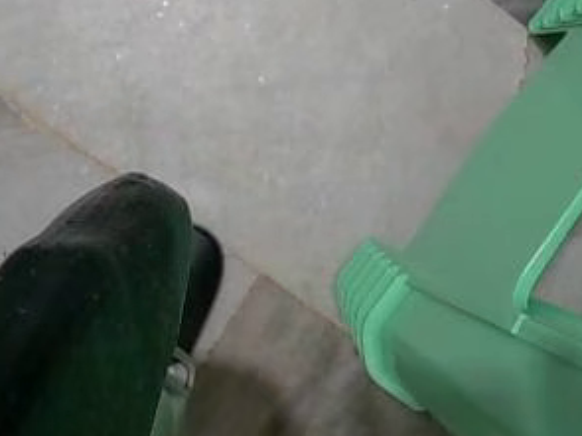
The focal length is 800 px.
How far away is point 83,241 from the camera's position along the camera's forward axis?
81mm

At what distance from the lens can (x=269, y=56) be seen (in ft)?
2.132

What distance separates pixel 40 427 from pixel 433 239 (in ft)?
1.624

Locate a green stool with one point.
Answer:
[567, 139]

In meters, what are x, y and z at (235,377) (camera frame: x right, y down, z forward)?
(-0.043, 0.128, 0.668)

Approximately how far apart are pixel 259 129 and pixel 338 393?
0.748ft

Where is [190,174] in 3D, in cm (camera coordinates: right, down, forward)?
(-7.9, -3.6, 65.4)

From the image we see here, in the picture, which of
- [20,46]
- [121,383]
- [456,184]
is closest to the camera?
[121,383]

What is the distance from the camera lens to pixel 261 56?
649mm

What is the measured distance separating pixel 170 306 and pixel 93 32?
1.903 feet

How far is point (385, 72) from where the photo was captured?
0.656 m

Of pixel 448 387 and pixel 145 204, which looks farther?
pixel 448 387

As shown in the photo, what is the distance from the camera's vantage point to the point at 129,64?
64.4 cm

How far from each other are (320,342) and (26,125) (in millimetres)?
290

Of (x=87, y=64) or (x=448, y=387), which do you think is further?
(x=87, y=64)

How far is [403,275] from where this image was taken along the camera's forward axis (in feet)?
1.668

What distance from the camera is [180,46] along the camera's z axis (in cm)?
64.5

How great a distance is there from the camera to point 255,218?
0.659 m
